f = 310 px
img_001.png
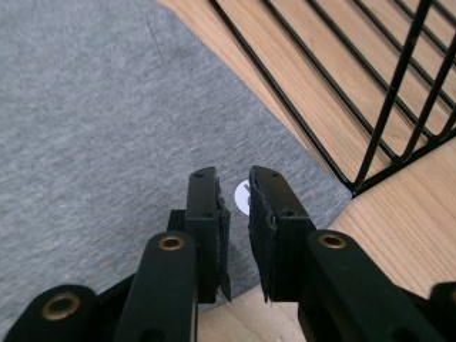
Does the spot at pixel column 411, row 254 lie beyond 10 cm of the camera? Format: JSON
{"estimate": true}
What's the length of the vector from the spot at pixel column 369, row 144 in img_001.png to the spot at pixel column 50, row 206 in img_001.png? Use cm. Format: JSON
{"estimate_cm": 14.8}
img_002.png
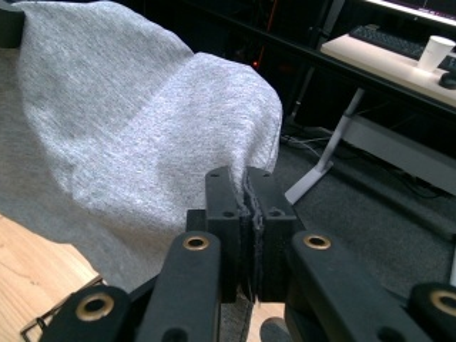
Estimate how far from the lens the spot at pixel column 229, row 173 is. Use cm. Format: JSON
{"estimate_cm": 11.5}
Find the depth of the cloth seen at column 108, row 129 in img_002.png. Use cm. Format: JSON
{"estimate_cm": 16.6}
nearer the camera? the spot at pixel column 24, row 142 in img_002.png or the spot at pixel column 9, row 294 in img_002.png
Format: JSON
{"estimate": "spot at pixel column 24, row 142 in img_002.png"}
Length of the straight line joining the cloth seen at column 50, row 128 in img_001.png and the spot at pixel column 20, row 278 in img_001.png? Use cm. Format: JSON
{"estimate_cm": 6.2}
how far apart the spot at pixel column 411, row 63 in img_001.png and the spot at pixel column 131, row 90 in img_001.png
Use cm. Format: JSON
{"estimate_cm": 17.1}
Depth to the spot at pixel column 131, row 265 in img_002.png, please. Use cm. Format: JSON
{"estimate_cm": 16.0}
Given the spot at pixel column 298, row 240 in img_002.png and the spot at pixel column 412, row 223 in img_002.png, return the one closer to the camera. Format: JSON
{"estimate": "spot at pixel column 298, row 240 in img_002.png"}
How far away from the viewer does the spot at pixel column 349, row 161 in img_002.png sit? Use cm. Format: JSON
{"estimate_cm": 187.7}
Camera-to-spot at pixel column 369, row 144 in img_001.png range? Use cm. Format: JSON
{"estimate_cm": 15.8}
